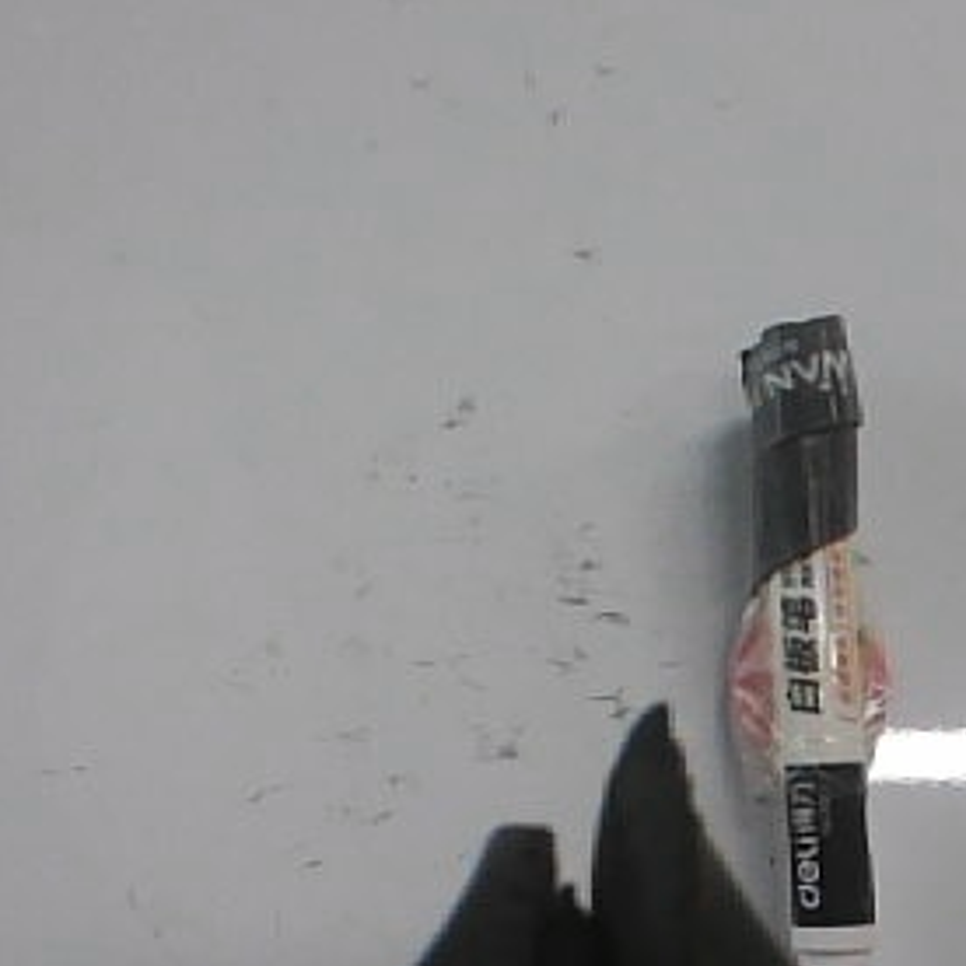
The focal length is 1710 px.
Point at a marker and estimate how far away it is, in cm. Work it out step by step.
Location: (806, 680)
Endpoints: (733, 666), (887, 666)
Size in the image = 887 - 733 = 154 px
True size ≈ 2.8 cm
Depth = focal length * true size / size in the image = 1710 * 2.8 / 154 = 31.1 cm
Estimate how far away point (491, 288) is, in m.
0.342
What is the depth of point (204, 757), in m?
0.330
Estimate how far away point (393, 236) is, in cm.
34.5
